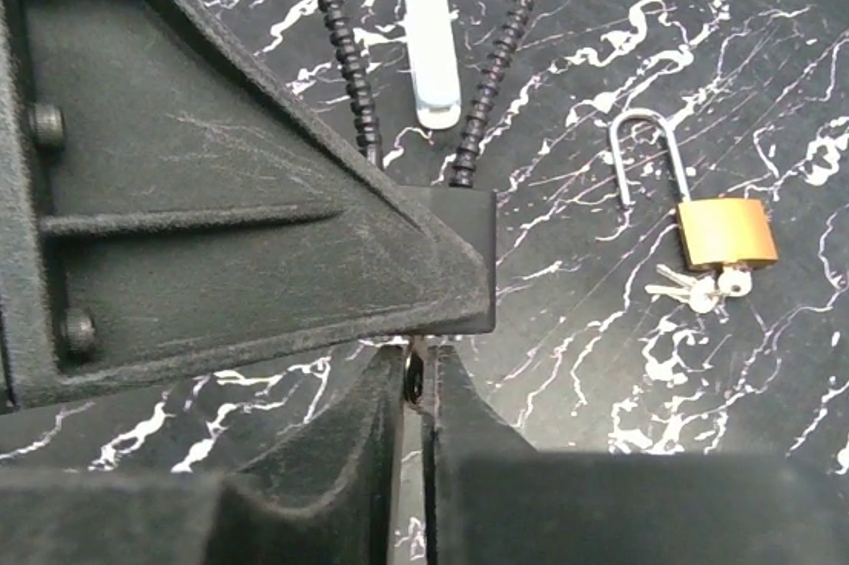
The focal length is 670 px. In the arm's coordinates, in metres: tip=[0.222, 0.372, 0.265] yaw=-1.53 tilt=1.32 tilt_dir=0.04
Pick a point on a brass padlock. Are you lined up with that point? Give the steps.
Brass padlock: pixel (731, 247)
Spot straight below the gripper: (414, 360)
Offset right in the image: about 0.192 m
Offset up in the image: about 0.151 m
Image right, in the arm's axes = (cos(yaw), sin(yaw)) = (cos(-1.53), sin(-1.53)) = (0.041, -0.999)
Image up, in the arm's axes = (-sin(yaw), cos(yaw)) = (0.999, 0.041)
Move = offset right * image right + offset up * image up = 0.192 * (0.041, -0.999) + 0.151 * (0.999, 0.041) = (0.159, -0.186) m
Goal = tip + move = (0.222, 0.372) + (0.159, -0.186) = (0.381, 0.186) m
Length of the move = sqrt(0.159^2 + (-0.186)^2) = 0.245 m
Lined up (within 0.02 m)? 0.245 >= 0.02, so no
